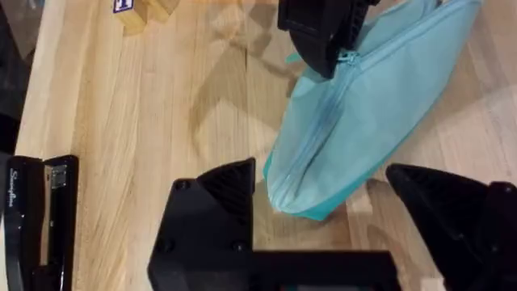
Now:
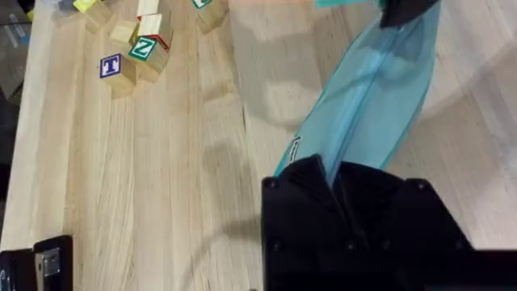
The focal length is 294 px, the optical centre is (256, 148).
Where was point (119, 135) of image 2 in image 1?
[127, 69]
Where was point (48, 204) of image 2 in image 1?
[58, 129]
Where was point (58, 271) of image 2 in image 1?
[64, 185]
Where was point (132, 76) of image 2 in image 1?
[143, 14]
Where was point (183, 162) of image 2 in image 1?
[186, 95]
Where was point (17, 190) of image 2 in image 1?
[30, 115]
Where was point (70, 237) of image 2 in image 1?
[77, 157]
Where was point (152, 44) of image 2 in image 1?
out of view
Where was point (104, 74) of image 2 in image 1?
[117, 10]
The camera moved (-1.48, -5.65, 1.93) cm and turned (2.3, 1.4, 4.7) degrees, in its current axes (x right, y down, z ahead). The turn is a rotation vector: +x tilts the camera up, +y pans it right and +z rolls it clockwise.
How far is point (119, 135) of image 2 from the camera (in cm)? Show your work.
In image 1: (127, 69)
Lens distortion: small
Without the rotation = (127, 69) rotated by (-2.3, -1.4, -4.7) degrees = (114, 92)
Shift in y = 92 - 135 = -43 px
Pixels from centre = 92 - 148 = -56 px
Depth = (focal length * move down - pixels from centre * move ahead) / shift = (294 * (-5.65) - (-56) * 1.93) / (-43) = (-1661.1 - (-108.08)) / (-43) = -1553.02 / (-43) = 36.1 cm
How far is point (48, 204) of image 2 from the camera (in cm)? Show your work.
In image 1: (58, 129)
Lens distortion: small
Without the rotation = (58, 129) rotated by (-2.3, -1.4, -4.7) degrees = (47, 157)
Shift in y = 157 - 204 = -47 px
Pixels from centre = 157 - 148 = 9 px
Depth = (focal length * move down - pixels from centre * move ahead) / shift = (294 * (-5.65) - 9 * 1.93) / (-47) = (-1661.1 - 17.37) / (-47) = -1678.47 / (-47) = 35.7 cm
